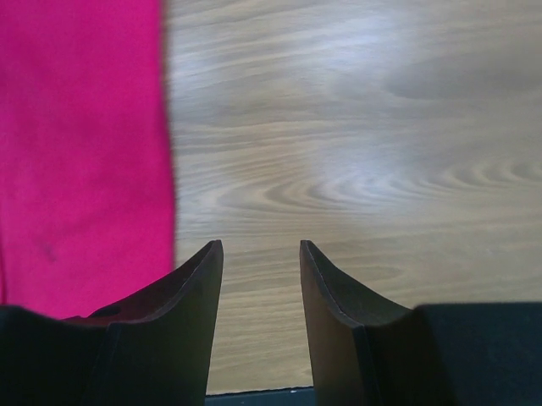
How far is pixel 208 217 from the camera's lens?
9.73 inches

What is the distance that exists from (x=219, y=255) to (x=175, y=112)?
0.407 feet

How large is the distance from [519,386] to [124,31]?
0.240m

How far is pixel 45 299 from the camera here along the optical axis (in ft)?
0.856

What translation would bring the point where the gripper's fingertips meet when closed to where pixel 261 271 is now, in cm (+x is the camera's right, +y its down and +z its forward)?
(-0.3, 3.3, 11.4)

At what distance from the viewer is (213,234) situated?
252mm

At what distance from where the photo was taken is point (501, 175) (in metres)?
0.243

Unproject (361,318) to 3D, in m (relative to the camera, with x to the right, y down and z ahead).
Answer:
(0.017, 0.022, 0.065)

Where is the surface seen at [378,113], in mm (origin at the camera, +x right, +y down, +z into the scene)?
(71, -62, 226)

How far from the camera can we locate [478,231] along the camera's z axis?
25.7cm

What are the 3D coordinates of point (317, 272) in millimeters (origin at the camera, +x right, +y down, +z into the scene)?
(14, 21, 104)

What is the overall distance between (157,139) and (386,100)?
157 millimetres

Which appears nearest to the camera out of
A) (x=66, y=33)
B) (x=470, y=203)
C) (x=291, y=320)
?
(x=66, y=33)

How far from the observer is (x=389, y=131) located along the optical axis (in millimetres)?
230

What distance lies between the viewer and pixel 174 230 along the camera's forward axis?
0.815 feet

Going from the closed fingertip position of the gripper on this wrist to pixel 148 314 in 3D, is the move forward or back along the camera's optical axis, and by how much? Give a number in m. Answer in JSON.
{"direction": "back", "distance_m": 0.078}

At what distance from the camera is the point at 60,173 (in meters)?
0.228

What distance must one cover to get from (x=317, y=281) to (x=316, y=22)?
17.6 centimetres

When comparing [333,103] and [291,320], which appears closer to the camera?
[333,103]

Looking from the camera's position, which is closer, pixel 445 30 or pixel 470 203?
pixel 445 30

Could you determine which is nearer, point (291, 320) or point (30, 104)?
point (30, 104)

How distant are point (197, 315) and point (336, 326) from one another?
0.051m

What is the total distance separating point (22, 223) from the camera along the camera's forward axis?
239 mm

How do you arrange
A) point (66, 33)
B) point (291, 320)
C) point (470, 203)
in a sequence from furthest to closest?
1. point (291, 320)
2. point (470, 203)
3. point (66, 33)

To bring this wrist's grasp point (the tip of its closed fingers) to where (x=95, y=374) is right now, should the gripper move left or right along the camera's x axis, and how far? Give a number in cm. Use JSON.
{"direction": "left", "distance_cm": 2.2}

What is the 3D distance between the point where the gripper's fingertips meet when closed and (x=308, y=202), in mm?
104

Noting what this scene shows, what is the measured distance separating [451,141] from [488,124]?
0.088ft
